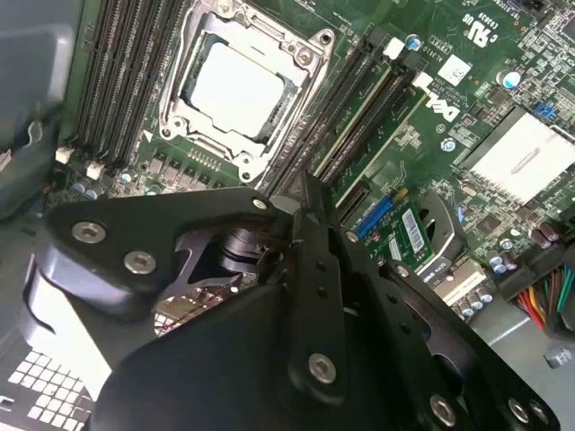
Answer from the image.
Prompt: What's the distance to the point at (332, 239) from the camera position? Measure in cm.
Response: 13.2

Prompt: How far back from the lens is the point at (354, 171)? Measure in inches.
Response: 8.6

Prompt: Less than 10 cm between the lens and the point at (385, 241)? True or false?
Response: False.

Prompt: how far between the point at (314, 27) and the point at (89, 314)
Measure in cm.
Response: 16.9

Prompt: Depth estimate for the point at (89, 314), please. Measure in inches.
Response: 2.8

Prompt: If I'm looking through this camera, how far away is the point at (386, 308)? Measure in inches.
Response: 3.6

